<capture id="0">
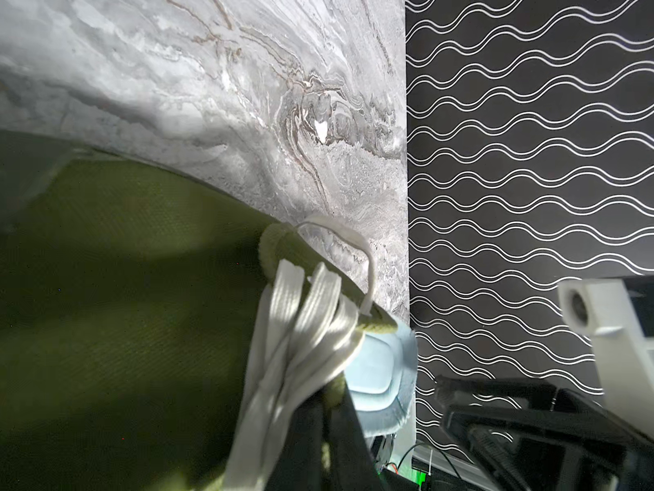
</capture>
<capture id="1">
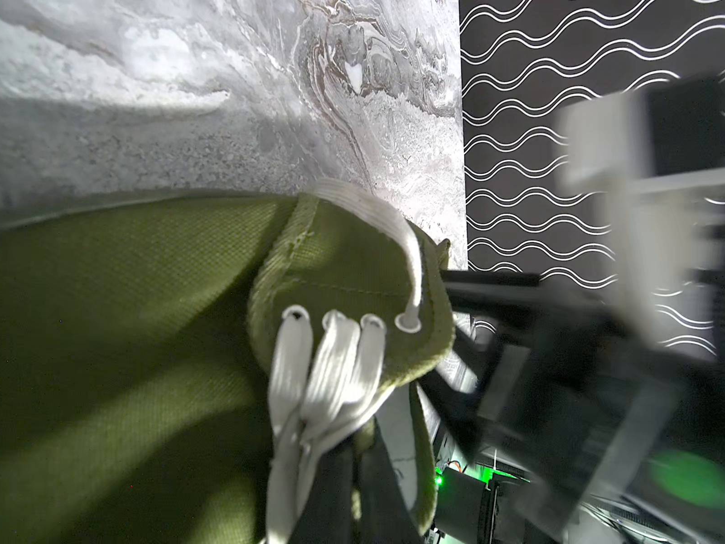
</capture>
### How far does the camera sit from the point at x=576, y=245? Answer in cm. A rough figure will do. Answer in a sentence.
The distance from the camera to the point at x=576, y=245 is 48 cm.

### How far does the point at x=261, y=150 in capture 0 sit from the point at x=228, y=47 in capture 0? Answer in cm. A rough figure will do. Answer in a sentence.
As the crow flies, the point at x=228, y=47 in capture 0 to the point at x=261, y=150 in capture 0 is 5 cm.

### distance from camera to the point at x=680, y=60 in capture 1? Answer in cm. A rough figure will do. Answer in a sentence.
Along the camera's viewing axis, the point at x=680, y=60 in capture 1 is 36 cm out.

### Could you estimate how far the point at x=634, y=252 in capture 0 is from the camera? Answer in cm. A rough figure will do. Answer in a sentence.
From the lens, the point at x=634, y=252 in capture 0 is about 42 cm away.

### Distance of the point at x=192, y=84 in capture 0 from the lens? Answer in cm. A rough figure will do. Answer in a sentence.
The point at x=192, y=84 in capture 0 has a depth from the camera of 13 cm.

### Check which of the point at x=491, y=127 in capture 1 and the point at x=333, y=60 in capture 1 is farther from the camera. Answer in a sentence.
Of the two, the point at x=491, y=127 in capture 1 and the point at x=333, y=60 in capture 1, the farther is the point at x=491, y=127 in capture 1.

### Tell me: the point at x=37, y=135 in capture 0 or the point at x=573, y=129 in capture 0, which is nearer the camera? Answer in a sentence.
In the comparison between the point at x=37, y=135 in capture 0 and the point at x=573, y=129 in capture 0, the closer to the camera is the point at x=37, y=135 in capture 0.

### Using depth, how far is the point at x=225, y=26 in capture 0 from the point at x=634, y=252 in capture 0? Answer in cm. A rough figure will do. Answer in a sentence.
The distance separating the point at x=225, y=26 in capture 0 and the point at x=634, y=252 in capture 0 is roughly 61 cm.

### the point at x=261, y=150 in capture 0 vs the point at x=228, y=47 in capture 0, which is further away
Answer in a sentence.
Between the point at x=261, y=150 in capture 0 and the point at x=228, y=47 in capture 0, the greater distance from the camera belongs to the point at x=261, y=150 in capture 0.

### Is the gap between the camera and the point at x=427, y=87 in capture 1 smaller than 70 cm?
yes

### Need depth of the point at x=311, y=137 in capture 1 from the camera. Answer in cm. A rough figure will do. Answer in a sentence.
The range from the camera to the point at x=311, y=137 in capture 1 is 16 cm.

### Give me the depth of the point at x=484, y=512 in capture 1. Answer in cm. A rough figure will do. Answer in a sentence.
From where the picture was taken, the point at x=484, y=512 in capture 1 is about 35 cm away.

